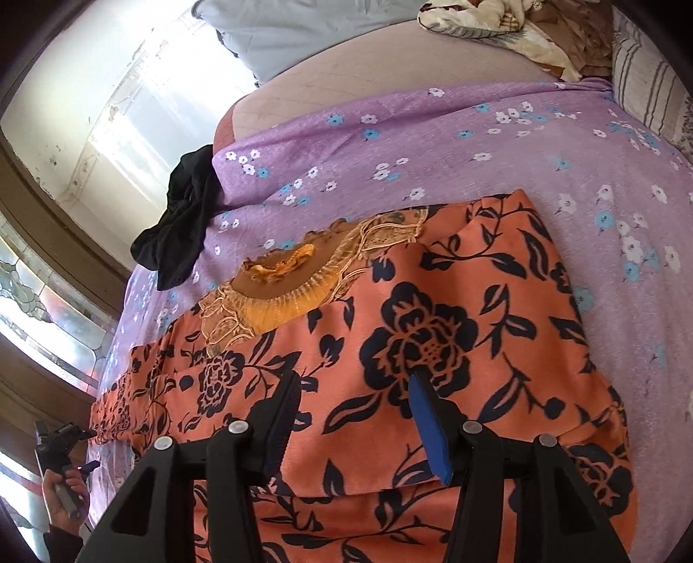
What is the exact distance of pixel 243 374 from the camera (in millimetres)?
210

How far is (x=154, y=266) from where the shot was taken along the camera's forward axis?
47.5cm

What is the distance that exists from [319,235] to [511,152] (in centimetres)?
24.5

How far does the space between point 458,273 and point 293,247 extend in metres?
0.188

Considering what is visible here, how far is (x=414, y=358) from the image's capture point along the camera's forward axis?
5.94 inches

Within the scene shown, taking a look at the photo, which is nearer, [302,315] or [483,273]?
[483,273]

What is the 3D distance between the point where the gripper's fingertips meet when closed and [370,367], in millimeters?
30

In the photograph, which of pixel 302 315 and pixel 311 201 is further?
pixel 311 201

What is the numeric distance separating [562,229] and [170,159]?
1868 mm

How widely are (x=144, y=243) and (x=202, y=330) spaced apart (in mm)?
363

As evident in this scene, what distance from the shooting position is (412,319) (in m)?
0.158

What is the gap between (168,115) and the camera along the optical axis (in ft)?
3.191

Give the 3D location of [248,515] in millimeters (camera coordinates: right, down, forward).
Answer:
(-24, 48, 44)

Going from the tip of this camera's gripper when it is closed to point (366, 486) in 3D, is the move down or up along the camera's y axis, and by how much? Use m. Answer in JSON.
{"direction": "down", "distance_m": 0.064}

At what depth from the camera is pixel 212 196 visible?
0.474 meters

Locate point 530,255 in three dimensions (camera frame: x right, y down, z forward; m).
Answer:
(0.120, -0.034, 0.147)

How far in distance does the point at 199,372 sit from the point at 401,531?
242 millimetres

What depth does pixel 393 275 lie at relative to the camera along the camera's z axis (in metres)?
0.172

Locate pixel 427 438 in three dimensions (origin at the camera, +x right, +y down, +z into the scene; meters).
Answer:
(0.027, 0.047, 0.084)

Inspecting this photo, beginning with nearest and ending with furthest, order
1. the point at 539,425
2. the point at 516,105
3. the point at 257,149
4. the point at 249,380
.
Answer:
the point at 539,425
the point at 249,380
the point at 516,105
the point at 257,149

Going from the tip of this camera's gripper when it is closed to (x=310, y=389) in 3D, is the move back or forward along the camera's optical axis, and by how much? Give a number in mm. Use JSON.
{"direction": "forward", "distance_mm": 43}

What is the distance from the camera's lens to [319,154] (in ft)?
1.335

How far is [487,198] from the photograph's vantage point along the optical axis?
19.0 centimetres

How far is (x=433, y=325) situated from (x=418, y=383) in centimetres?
6.1

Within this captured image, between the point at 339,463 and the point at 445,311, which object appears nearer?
the point at 339,463

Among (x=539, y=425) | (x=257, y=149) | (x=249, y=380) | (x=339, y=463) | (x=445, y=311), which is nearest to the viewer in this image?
(x=539, y=425)

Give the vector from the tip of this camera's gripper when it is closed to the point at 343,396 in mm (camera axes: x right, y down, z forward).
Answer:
(-6, 19, 27)
